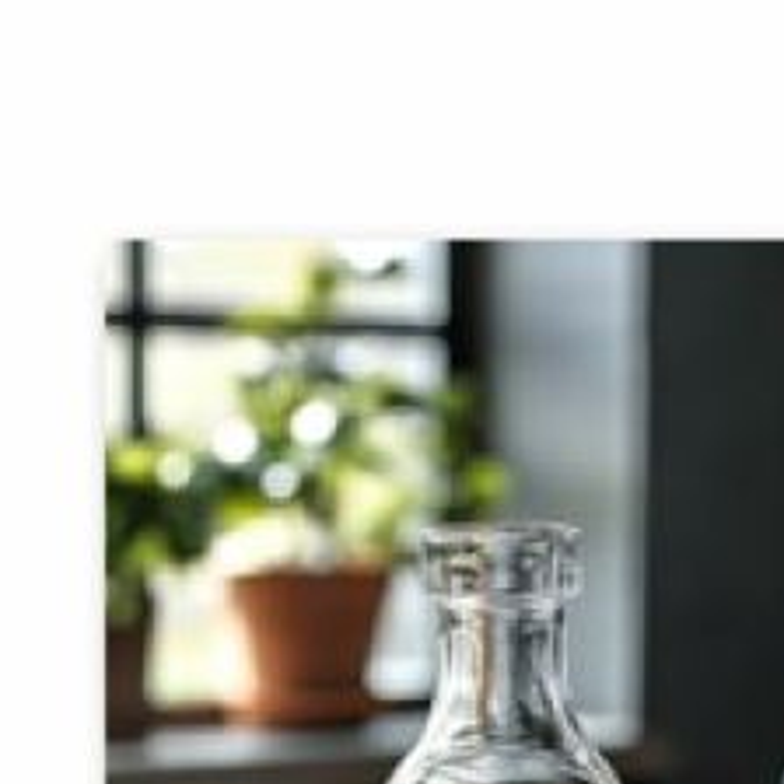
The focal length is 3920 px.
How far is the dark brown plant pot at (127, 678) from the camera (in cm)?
245.4
